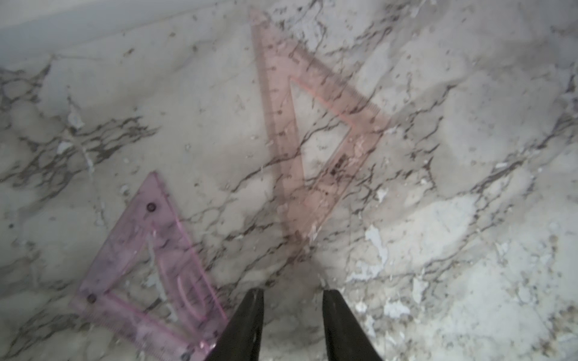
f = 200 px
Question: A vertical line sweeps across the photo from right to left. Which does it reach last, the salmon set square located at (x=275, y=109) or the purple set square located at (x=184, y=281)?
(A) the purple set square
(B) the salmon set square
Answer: A

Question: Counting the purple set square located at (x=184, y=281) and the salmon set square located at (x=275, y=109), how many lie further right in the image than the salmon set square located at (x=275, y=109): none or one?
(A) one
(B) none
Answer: B

